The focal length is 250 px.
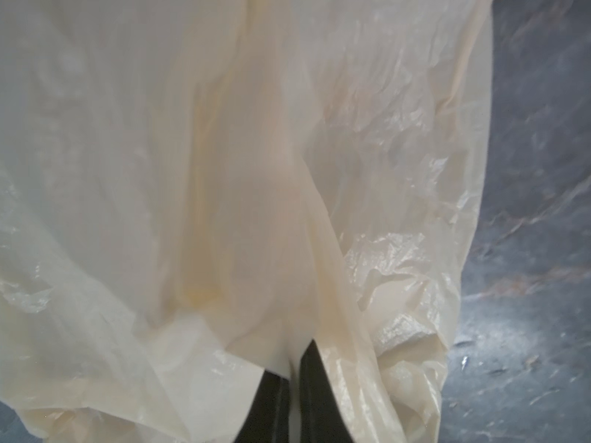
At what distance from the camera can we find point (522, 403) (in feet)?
0.478

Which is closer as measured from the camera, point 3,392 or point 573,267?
point 573,267

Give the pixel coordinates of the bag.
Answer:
(202, 153)

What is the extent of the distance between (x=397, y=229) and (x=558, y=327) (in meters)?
0.097

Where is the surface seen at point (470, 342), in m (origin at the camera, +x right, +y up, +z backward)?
(0.099, -0.064, -0.144)

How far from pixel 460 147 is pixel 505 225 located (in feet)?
0.146

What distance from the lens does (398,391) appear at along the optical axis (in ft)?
0.486

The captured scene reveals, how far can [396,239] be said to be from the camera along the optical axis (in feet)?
0.438

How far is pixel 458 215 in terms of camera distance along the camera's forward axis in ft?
0.424

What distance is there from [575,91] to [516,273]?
84 millimetres

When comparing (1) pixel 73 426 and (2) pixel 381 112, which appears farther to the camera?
(1) pixel 73 426

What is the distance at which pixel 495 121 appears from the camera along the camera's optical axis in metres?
0.120

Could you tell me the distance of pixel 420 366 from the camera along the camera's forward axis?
0.144 m

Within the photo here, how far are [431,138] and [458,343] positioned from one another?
10.9 cm

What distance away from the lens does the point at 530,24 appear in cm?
11.0

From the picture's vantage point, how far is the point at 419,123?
0.121 metres

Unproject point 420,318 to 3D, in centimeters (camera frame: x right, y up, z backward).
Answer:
(7.0, -5.0, -14.1)

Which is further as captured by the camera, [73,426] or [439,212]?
[73,426]
